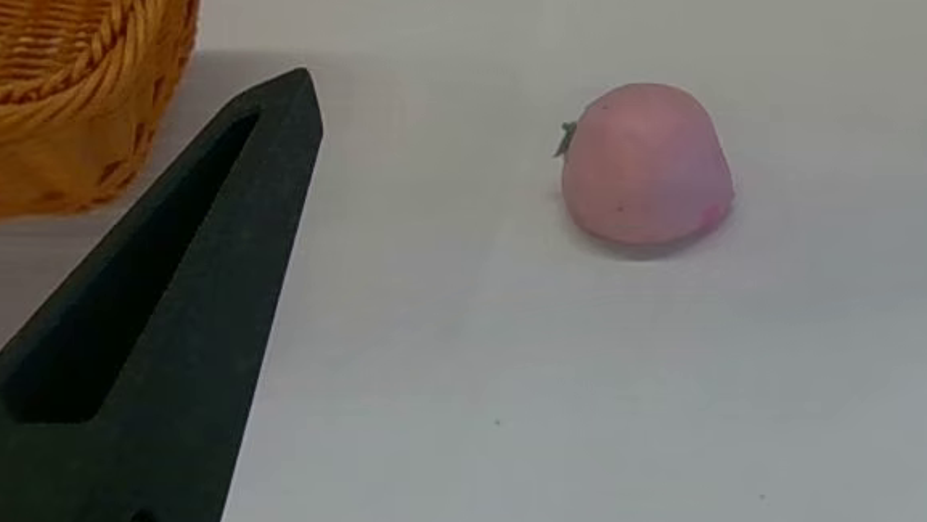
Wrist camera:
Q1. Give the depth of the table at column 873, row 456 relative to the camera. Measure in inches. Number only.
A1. 12.3

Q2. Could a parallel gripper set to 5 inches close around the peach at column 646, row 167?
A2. yes

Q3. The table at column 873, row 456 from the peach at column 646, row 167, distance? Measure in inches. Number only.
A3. 4.6

